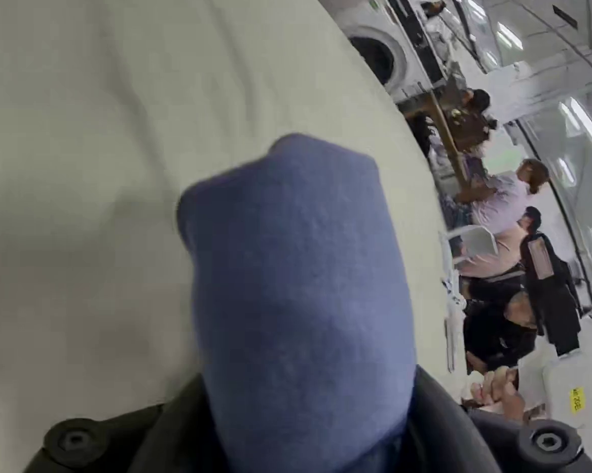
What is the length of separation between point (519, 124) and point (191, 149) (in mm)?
8600

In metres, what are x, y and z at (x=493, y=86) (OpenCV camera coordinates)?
(4.591, -3.368, 5.023)

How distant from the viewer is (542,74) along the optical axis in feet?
13.758

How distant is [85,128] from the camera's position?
11.9 centimetres

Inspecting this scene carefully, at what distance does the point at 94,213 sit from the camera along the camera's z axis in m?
0.120

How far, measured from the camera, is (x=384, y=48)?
1134 mm

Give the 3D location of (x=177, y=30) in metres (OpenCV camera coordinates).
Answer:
(-0.098, -0.161, 0.178)

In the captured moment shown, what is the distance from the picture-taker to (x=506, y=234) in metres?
1.696

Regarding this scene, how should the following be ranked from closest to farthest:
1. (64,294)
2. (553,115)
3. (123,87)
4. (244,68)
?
(64,294) < (123,87) < (244,68) < (553,115)

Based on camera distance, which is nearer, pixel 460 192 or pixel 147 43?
pixel 147 43

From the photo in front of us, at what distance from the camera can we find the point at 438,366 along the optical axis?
56.6 cm

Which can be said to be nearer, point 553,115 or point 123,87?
point 123,87

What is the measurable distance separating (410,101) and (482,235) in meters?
0.870

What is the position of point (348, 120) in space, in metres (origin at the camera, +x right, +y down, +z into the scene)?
(0.089, -0.196, 0.457)

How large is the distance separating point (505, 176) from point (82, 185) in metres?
1.910

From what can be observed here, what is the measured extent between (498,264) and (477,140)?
0.903 meters

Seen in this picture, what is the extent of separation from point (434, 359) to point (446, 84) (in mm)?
1781

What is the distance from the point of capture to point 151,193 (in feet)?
0.489

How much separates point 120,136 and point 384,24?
1.324m

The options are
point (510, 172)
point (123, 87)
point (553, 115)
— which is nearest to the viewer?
point (123, 87)

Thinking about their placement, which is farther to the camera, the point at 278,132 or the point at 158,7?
the point at 278,132

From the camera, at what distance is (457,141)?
1.525 meters

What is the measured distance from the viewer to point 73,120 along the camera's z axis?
0.368 ft
